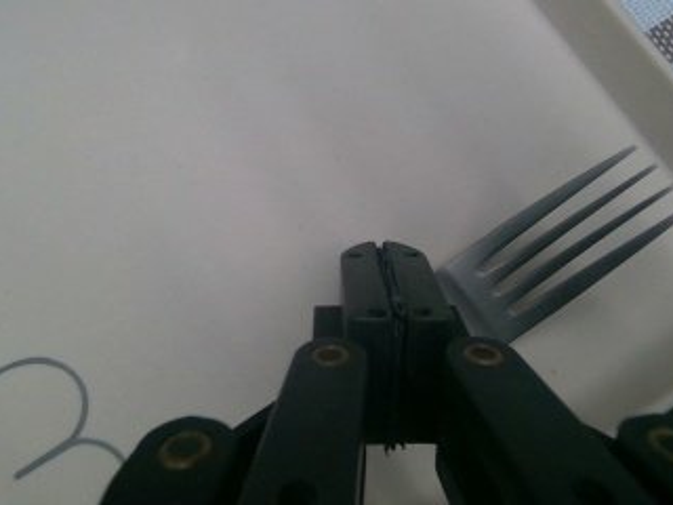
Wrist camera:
Q: Find a fork. Give the pixel, then the depth in centimeters. (Use "None" if it's out of view.)
A: x=486, y=291, 9 centimeters
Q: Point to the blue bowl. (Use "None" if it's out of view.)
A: None
Q: I'd like the distance from the camera to point x=287, y=91. Report lengths in centimeters. A rough figure will do.
A: 13
Q: Quick one: depth of point x=47, y=264, in centimeters? A rough figure will do.
A: 12
